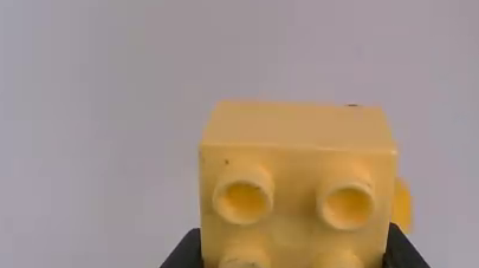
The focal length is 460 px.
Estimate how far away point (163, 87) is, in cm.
25.9
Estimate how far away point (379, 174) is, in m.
0.078
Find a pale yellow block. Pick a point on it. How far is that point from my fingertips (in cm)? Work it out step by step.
Where the fingertips would meet: at (290, 254), depth ~ 9.5 cm
Pale yellow block: at (297, 177), depth ~ 7.8 cm
Forward = object depth - fingertip depth = 7.8 - 9.5 = -1.7 cm
Right of the fingertips ~ 0.1 cm
Down from the fingertips ~ -1.9 cm
Total distance = sqrt(forward**2 + right**2 + down**2) = sqrt((-1.7)**2 + 0.1**2 + (-1.9)**2) = 2.6 cm
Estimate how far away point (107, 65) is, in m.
0.256
